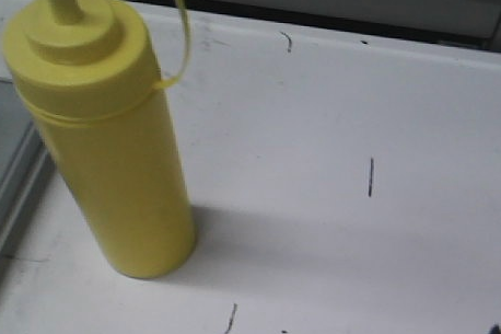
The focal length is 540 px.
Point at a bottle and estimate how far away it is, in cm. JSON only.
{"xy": [79, 54], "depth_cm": 22.3}
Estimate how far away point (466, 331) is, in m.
0.358
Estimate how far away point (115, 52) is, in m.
0.232
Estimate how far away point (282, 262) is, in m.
0.376
